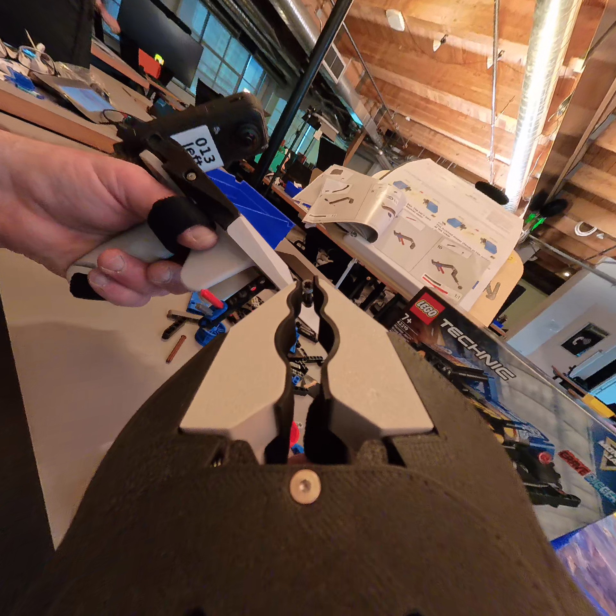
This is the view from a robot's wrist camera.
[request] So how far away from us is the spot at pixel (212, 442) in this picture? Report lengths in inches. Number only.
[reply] 2.4
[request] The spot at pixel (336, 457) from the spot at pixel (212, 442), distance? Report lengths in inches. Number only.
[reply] 7.9
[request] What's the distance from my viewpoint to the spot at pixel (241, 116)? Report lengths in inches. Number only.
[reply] 8.2
